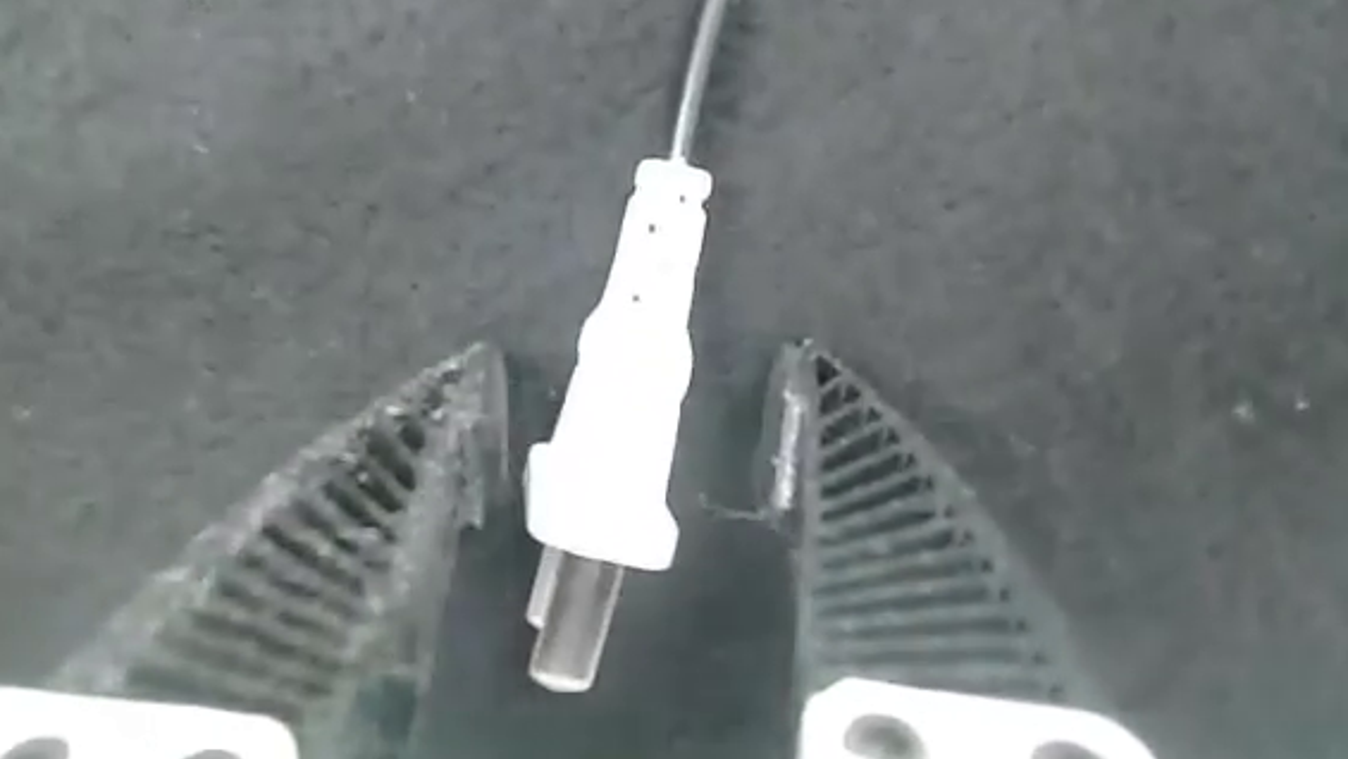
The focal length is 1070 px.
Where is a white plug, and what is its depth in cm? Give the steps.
Location: (597, 480)
Edge pixels: (596, 560), (630, 198)
Span in pixels = sqrt((630 - 596)^2 + (560 - 198)^2) = 364 px
Actual span ≈ 4.2 cm
Depth = focal length * actual span / span in pixels = 1070 * 4.2 / 364 = 12.3 cm
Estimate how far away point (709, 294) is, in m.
0.131
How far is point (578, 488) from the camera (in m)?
0.118
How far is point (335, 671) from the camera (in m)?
0.086
